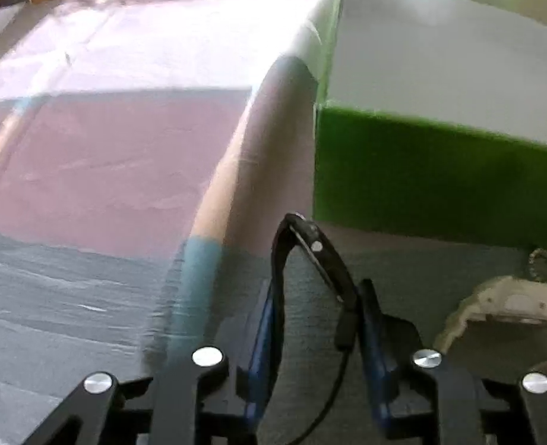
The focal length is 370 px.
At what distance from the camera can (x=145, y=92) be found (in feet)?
0.759

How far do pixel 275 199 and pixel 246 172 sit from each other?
21 millimetres

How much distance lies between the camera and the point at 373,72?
22.4cm

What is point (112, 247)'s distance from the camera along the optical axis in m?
0.172

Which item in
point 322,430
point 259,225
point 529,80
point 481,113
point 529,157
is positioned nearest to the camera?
point 529,157

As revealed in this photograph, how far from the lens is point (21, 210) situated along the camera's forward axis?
186mm

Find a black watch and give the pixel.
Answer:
(315,256)

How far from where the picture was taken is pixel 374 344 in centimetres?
8.4

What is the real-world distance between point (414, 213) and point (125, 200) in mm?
146

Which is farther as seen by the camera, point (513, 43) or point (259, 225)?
point (513, 43)

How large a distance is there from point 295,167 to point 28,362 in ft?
0.568

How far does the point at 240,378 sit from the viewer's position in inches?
2.95

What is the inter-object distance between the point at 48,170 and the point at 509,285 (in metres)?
0.253

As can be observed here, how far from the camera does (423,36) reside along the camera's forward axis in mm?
250

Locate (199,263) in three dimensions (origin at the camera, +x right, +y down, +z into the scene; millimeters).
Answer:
(-30, 17, 144)

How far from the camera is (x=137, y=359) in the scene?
14.4cm

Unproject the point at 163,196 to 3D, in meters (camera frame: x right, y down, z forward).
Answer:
(-0.058, -0.013, 0.187)

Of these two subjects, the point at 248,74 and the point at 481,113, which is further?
the point at 248,74
